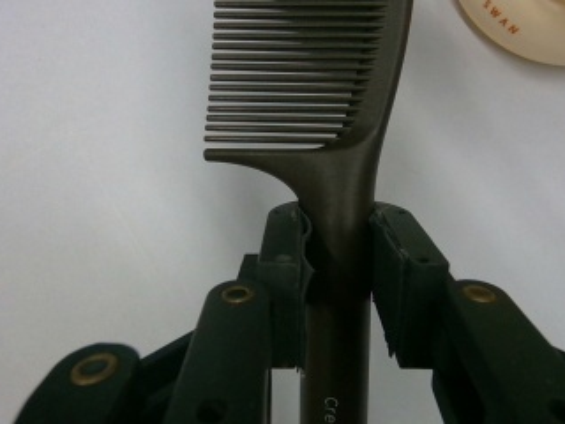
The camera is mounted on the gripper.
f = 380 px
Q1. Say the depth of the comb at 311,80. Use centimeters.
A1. approx. 8.4 centimeters

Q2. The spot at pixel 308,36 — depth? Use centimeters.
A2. approx. 8.3 centimeters

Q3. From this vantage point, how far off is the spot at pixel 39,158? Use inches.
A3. approx. 6.2 inches

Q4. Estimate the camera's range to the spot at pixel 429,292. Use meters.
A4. approx. 0.071 meters

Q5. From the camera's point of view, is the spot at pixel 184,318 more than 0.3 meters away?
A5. no

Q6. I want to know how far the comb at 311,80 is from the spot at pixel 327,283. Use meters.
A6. approx. 0.046 meters

